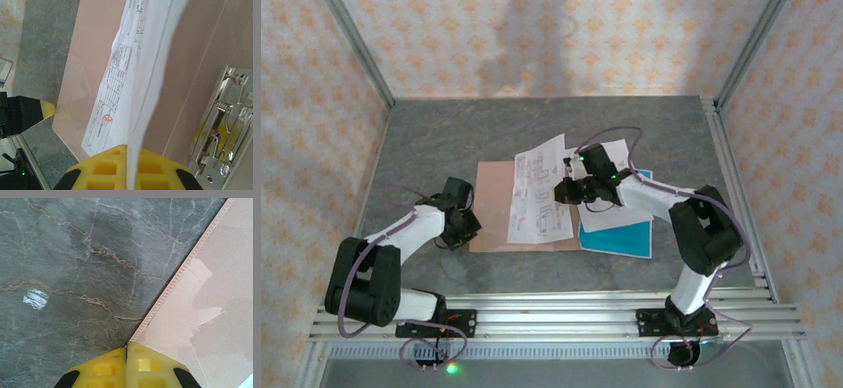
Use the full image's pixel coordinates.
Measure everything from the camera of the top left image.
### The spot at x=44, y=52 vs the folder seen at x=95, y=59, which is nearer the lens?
the folder seen at x=95, y=59

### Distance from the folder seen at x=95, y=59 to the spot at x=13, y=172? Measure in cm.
37.2 cm

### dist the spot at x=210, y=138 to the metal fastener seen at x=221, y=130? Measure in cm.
1.1 cm

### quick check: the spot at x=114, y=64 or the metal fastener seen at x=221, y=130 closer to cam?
the metal fastener seen at x=221, y=130

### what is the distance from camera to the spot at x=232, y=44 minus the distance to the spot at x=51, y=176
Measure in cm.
-20.2 cm

